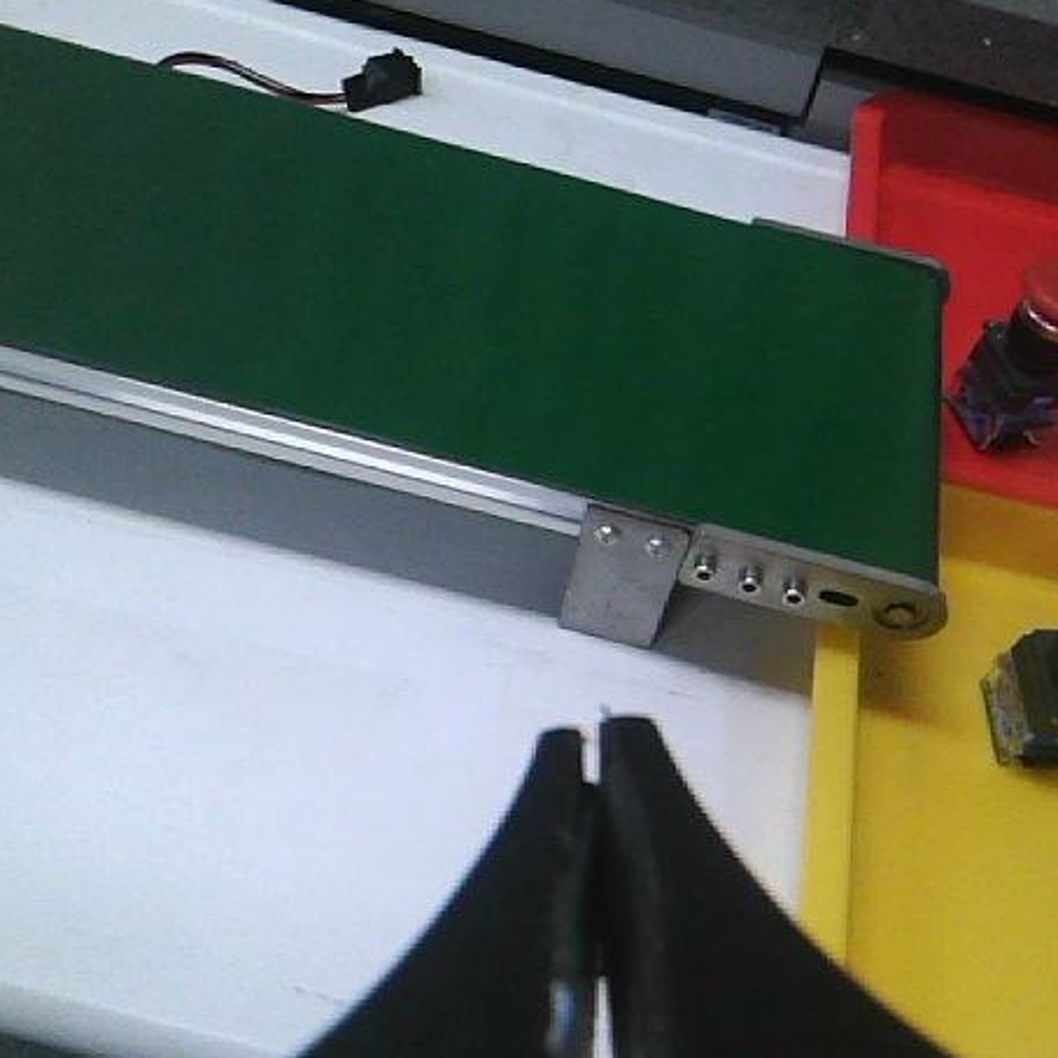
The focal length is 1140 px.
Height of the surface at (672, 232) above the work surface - 0.070 m
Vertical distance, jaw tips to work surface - 0.231 m
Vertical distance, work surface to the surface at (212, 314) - 0.071 m
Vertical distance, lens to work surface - 0.343 m
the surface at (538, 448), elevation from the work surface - 0.069 m
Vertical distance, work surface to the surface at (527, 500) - 0.062 m
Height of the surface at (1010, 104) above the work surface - 0.044 m
